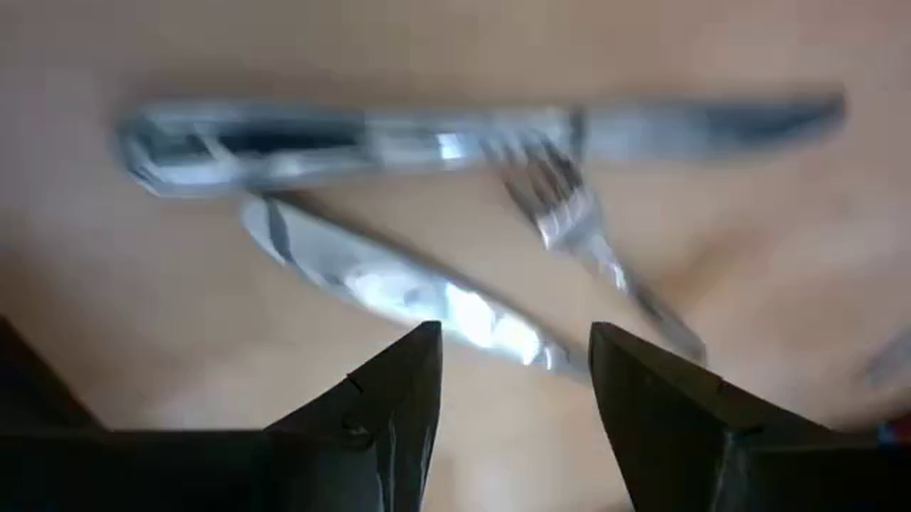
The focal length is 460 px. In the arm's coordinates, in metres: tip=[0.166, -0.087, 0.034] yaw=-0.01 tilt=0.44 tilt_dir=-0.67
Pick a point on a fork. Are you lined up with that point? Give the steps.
Fork: at (555, 198)
Spot straight below the gripper: (445, 250)
Offset right in the image ≈ 0.035 m
Offset up in the image ≈ 0.012 m
Image right, in the arm's axes = (cos(yaw), sin(yaw)) = (cos(-0.01), sin(-0.01)) = (1.000, -0.010)
Image up, in the arm's axes = (-sin(yaw), cos(yaw)) = (0.010, 1.000)
Move = offset right · image right + offset up · image up = 0.035 · (1.000, -0.010) + 0.012 · (0.010, 1.000) = (0.035, 0.012) m
Goal = tip + move = (0.166, -0.087) + (0.035, 0.012) = (0.201, -0.075) m
Length of the move = √(0.035² + 0.012²) = 0.037 m
Lined up (within 0.02 m)? 0.037 ≥ 0.02, so no
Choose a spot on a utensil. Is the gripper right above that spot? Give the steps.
Utensil: at (365, 272)
Spot straight below the gripper: (445, 250)
Offset right in the image ≈ -0.025 m
Offset up in the image ≈ -0.002 m
Image right, in the arm's axes = (cos(yaw), sin(yaw)) = (cos(-0.01), sin(-0.01)) = (1.000, -0.010)
Image up, in the arm's axes = (-sin(yaw), cos(yaw)) = (0.010, 1.000)
Move = offset right · image right + offset up · image up = -0.025 · (1.000, -0.010) + (-0.002) · (0.010, 1.000) = (-0.025, -0.002) m
Goal = tip + move = (0.166, -0.087) + (-0.025, -0.002) = (0.141, -0.089) m
Length of the move = √((-0.025)² + (-0.002)²) = 0.025 m
Lined up (within 0.02 m)? 0.025 ≥ 0.02, so no
